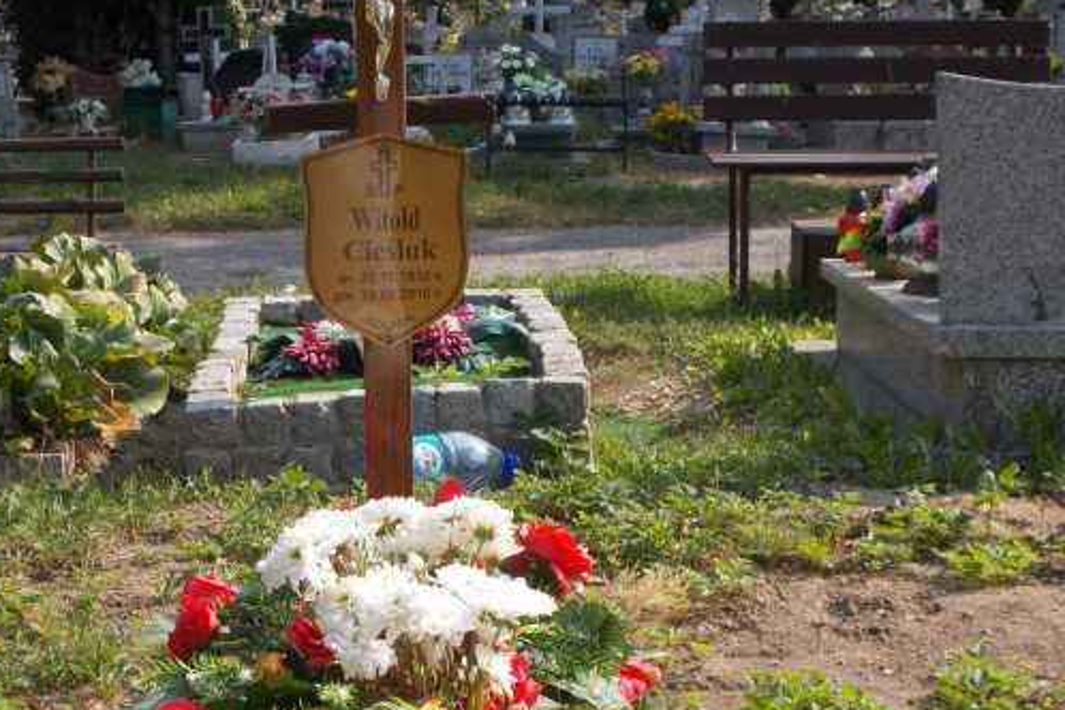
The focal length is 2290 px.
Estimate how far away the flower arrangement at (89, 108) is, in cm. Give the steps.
Opposite edges: (66, 108), (108, 112)
Actual size ≈ 24.6 cm
Apparent size = √((108 - 66)² + (112 - 108)²) = 42 px
Distance = focal length · actual size / apparent size = 2290 · 24.6 / 42 = 1341.3 cm
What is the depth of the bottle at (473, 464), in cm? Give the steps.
Opposite edges: (412, 450), (520, 466)
Actual size ≈ 23.3 cm
Apparent size = √((520 - 412)² + (466 - 450)²) = 109 px
Distance = focal length · actual size / apparent size = 2290 · 23.3 / 109 = 489.5 cm
